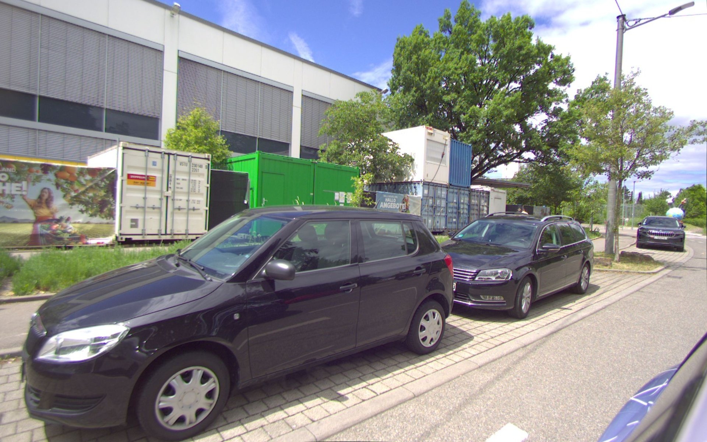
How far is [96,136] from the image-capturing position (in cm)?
1707

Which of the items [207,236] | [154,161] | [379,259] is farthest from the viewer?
[154,161]

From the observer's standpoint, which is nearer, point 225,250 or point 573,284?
point 225,250

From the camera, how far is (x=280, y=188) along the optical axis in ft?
43.3

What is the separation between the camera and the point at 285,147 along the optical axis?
24.2 m

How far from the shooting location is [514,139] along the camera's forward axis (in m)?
29.2

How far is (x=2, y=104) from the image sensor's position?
15.0 meters

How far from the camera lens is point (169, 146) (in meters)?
13.2

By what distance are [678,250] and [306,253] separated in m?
20.1

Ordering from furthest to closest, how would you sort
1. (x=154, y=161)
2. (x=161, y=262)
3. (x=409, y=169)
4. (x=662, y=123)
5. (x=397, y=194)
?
(x=409, y=169) → (x=397, y=194) → (x=662, y=123) → (x=154, y=161) → (x=161, y=262)

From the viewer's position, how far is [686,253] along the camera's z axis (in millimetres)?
15379

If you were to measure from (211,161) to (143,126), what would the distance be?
7583mm

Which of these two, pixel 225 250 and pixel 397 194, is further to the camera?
pixel 397 194

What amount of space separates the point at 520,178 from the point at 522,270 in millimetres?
46313

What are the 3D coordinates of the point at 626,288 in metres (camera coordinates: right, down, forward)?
(5.84, 1.45, 7.69)

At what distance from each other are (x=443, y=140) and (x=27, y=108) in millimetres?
19390

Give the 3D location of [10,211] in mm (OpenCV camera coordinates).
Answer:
(-7898, -129, 8529)

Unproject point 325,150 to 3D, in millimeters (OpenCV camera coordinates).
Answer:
(-1125, -3125, 17863)

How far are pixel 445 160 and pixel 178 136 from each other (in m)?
13.5

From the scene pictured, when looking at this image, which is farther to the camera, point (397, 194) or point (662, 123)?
point (397, 194)

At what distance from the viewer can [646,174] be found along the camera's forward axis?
1159 cm

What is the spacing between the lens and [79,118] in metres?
16.7

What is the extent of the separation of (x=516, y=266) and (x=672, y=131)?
32.5 feet
